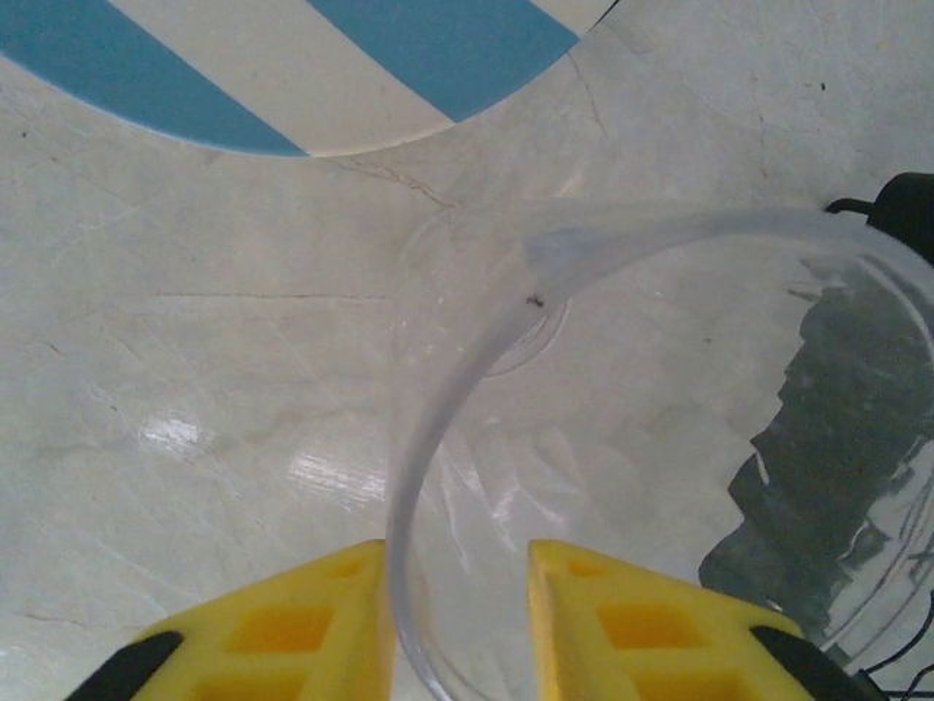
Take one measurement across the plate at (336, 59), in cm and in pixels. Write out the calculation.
Actual span ≈ 11.4 cm
Edge pixels: (40, 78), (534, 78)
Apparent span = 534 − 40 = 494 px
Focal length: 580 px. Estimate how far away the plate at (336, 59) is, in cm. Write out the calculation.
Distance from the camera = focal length × actual span / apparent span = 580 × 11.4 / 494 = 13.4 cm
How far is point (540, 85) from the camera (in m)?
0.18
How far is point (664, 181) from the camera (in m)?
0.20
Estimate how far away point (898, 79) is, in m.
0.19
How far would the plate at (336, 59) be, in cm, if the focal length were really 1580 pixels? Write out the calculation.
Distance from the camera = focal length × actual span / apparent span = 1580 × 11.4 / 494 = 36.5 cm
